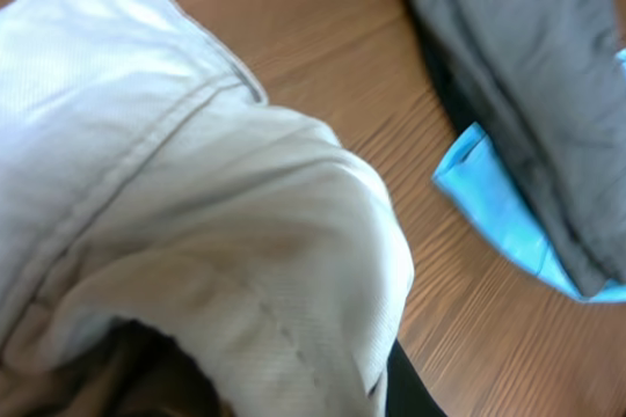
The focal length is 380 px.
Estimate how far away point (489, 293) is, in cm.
41.5
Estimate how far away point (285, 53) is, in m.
0.367
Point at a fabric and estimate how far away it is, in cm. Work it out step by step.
Location: (528, 50)
Edges: (498, 155), (625, 82)
Size in the image = sqrt((625 - 498)^2 + (155 - 82)^2) = 146 px
True size: about 16.5 cm
Depth = focal length * true size / size in the image = 380 * 16.5 / 146 = 42.9 cm
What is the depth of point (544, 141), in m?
0.416
